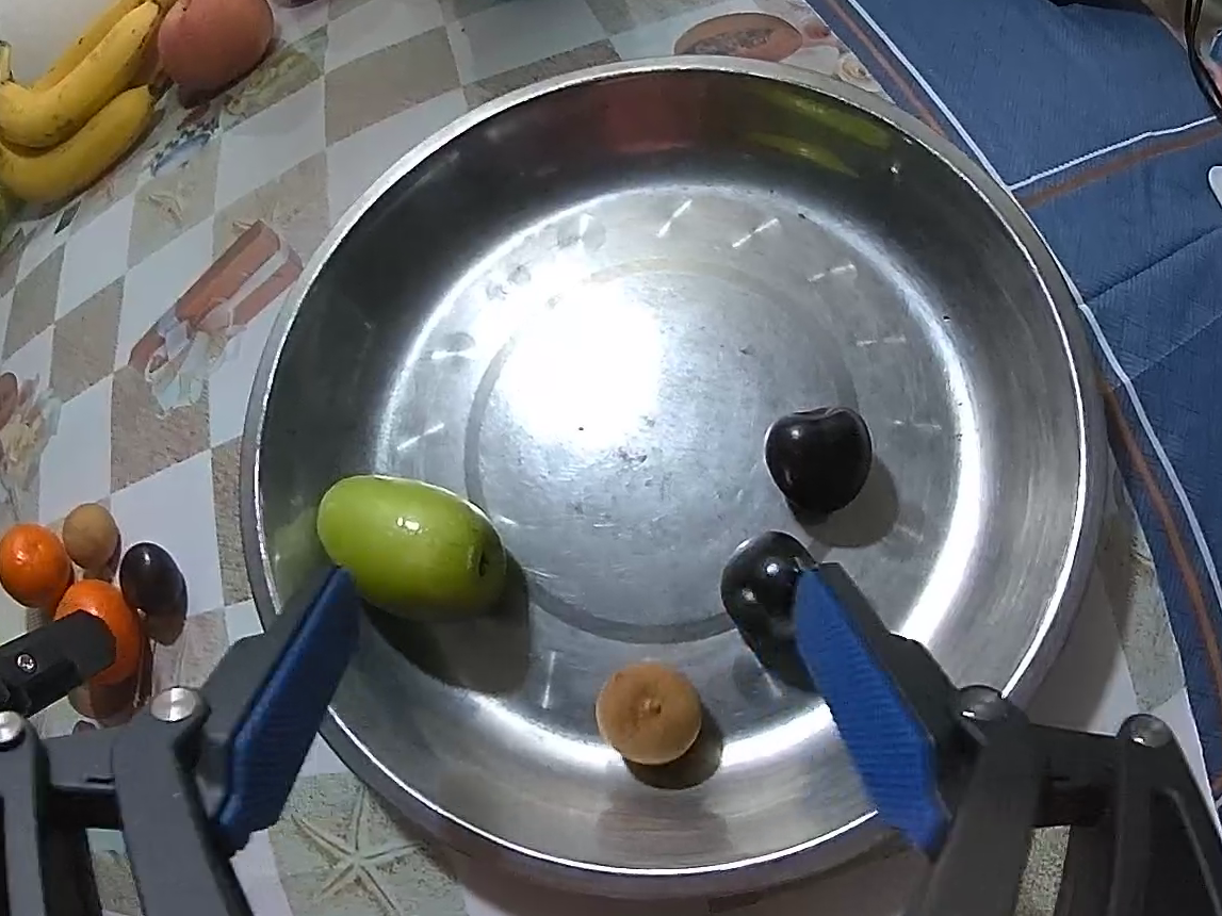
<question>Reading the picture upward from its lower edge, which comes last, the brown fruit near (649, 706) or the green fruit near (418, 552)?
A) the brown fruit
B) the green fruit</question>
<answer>B</answer>
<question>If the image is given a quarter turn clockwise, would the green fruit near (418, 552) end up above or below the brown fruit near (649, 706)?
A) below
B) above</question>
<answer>B</answer>
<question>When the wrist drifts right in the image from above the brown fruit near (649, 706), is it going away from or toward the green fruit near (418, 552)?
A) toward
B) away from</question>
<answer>B</answer>
